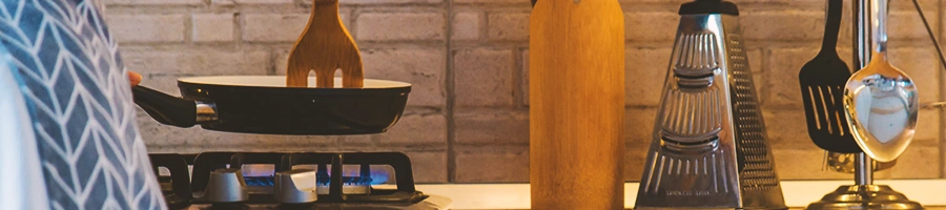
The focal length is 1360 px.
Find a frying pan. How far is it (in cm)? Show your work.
Position in the image: (275, 105)
Opposite edges: (135, 101), (402, 107)
Size in the image = √((402 - 135)² + (107 - 101)²) = 267 px
Real size ≈ 31.9 cm
Depth = focal length · real size / size in the image = 1360 · 31.9 / 267 = 162.5 cm
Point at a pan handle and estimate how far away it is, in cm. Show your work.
Position in the image: (166, 107)
Opposite edges: (131, 92), (196, 119)
Size in the image = √((196 - 131)² + (119 - 92)²) = 70 px
Real size ≈ 7.8 cm
Depth = focal length · real size / size in the image = 1360 · 7.8 / 70 = 151.5 cm
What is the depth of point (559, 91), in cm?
172.4
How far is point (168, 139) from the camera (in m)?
2.06
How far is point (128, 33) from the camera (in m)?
2.02
